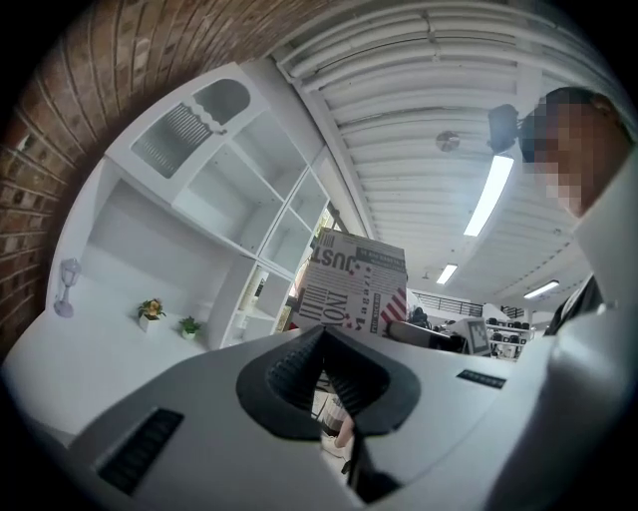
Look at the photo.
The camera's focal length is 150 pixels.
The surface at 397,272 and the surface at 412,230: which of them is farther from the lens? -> the surface at 412,230
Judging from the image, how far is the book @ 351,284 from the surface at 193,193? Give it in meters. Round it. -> 0.82 meters
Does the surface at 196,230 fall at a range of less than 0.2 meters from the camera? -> no
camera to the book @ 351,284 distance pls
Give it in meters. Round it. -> 0.22 meters
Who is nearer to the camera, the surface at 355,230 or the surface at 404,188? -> the surface at 404,188
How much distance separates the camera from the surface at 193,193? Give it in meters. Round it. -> 0.57 meters
